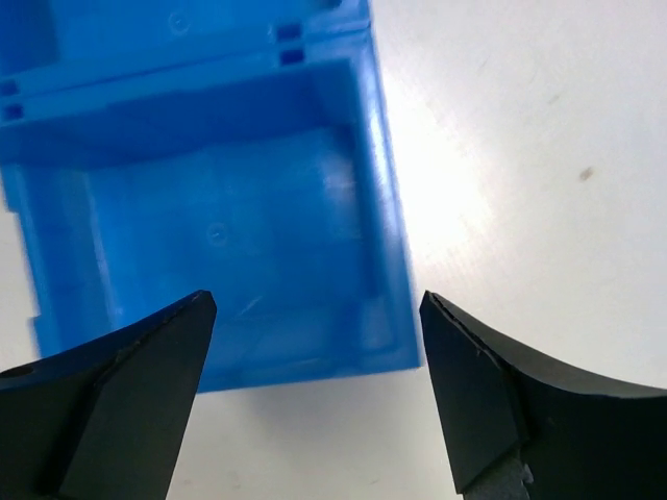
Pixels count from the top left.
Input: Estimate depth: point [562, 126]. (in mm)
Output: Point [562, 126] sits about 272mm away.
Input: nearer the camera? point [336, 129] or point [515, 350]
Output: Point [515, 350] is the nearer one.
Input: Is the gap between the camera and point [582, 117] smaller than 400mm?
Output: yes
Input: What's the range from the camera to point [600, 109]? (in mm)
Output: The camera is 269mm from point [600, 109].
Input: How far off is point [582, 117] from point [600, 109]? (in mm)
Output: My estimate is 13mm.
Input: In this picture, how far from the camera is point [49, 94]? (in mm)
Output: Maybe 186mm.
